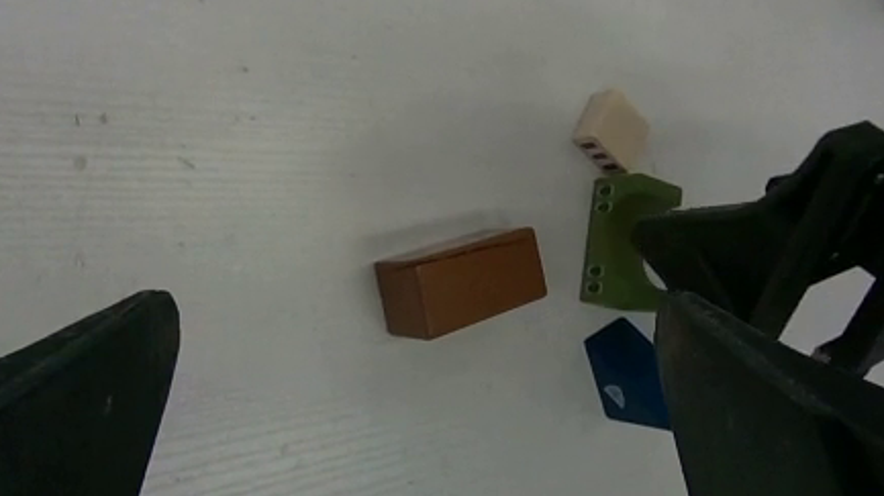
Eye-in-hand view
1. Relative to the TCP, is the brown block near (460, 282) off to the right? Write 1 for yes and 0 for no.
1
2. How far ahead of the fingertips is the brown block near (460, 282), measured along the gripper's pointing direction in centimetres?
10.1
